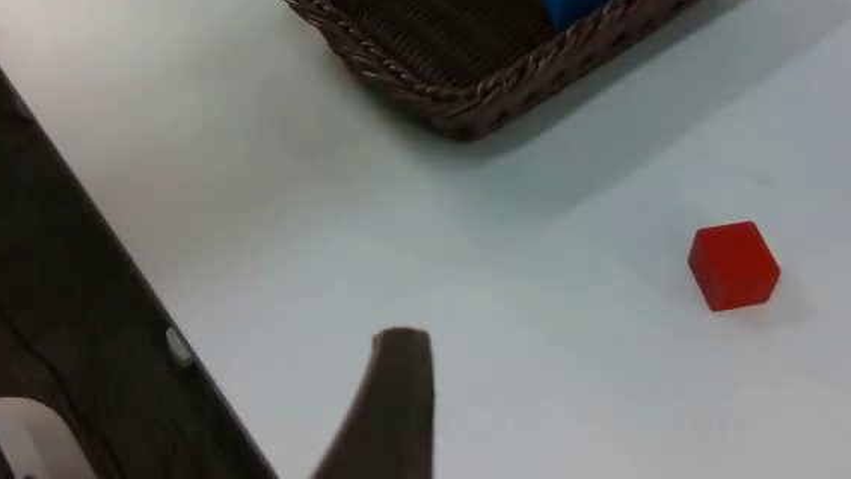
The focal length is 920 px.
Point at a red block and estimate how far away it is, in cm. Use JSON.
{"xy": [734, 266], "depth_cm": 42.7}
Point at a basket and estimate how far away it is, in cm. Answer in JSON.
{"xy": [349, 32], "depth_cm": 49.4}
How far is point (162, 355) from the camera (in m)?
1.263
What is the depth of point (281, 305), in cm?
45.9
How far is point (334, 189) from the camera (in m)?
0.507
